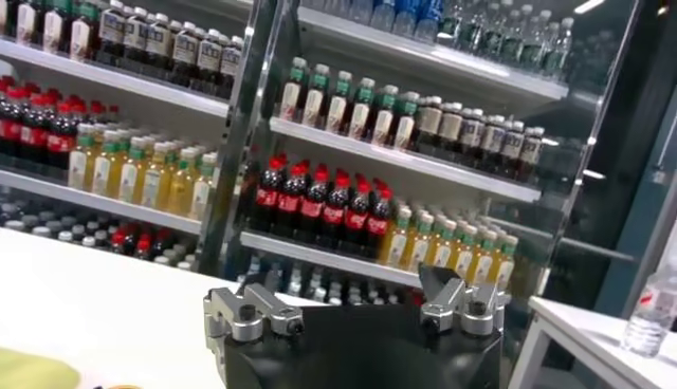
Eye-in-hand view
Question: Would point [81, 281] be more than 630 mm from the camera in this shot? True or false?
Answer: false

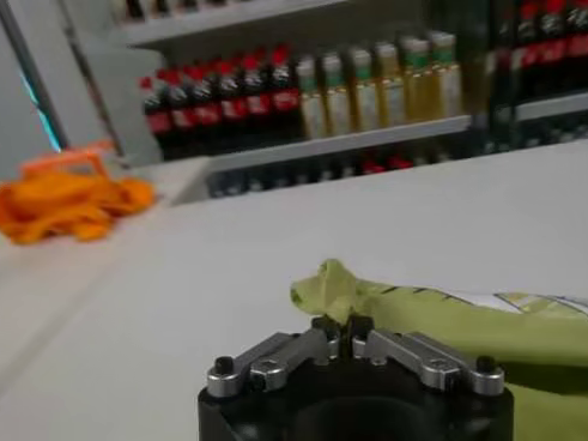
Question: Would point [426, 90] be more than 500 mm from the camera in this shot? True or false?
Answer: true

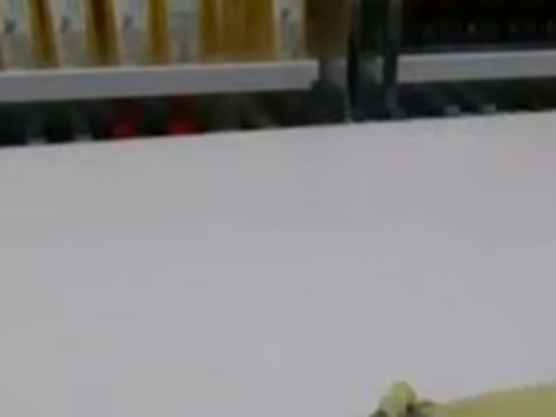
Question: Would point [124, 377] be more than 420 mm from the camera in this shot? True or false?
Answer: false

